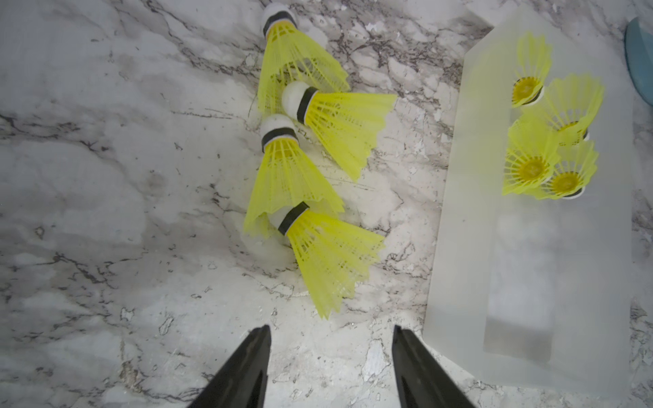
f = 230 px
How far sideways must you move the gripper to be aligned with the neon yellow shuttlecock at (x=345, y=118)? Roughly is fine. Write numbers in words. right by eleven millimetres
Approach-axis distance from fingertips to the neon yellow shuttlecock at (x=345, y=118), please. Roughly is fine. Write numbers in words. one hundred nine millimetres
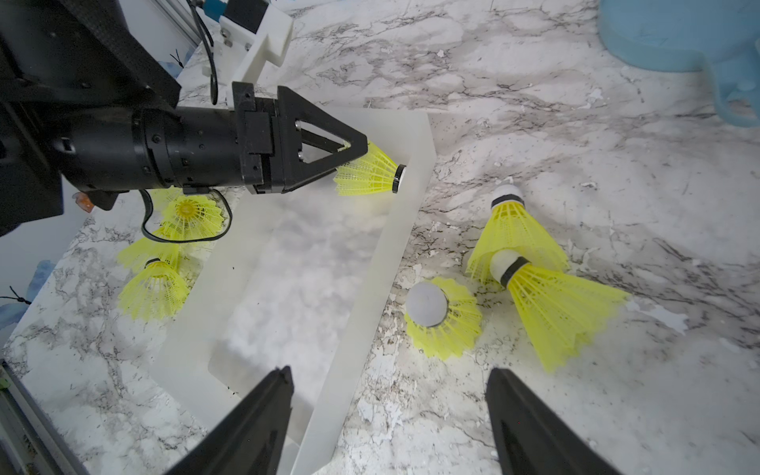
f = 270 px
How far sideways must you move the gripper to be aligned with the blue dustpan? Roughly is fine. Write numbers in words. right by two hundred fifty-one millimetres
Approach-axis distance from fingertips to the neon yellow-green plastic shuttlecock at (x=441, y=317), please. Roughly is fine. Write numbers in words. sixty-two millimetres
